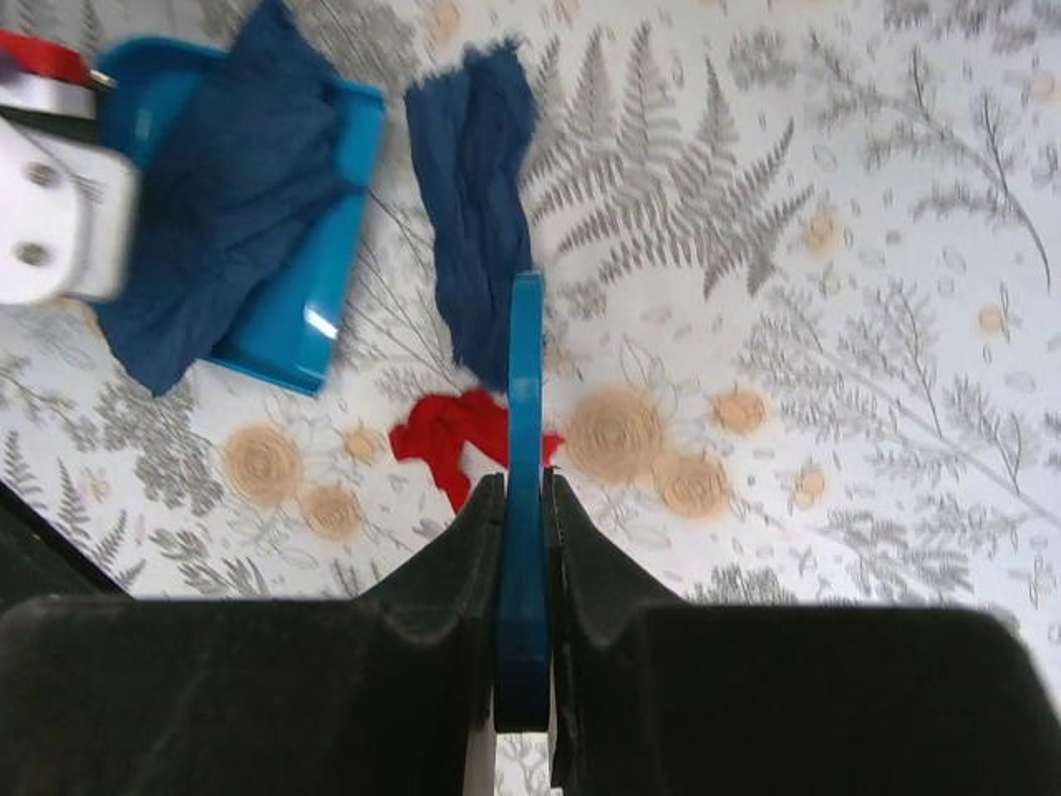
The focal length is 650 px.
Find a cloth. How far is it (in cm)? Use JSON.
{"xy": [469, 115], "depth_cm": 27.5}
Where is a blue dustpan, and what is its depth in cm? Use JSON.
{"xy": [282, 335], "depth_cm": 29.7}
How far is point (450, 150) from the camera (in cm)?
27.5
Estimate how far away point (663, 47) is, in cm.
26.6
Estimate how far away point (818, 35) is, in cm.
25.8
